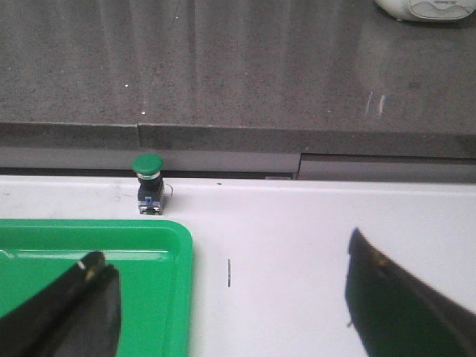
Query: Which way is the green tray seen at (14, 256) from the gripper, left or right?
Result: Left
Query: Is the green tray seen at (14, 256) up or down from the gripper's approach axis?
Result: Down
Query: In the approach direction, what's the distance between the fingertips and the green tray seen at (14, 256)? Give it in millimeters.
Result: 303 mm
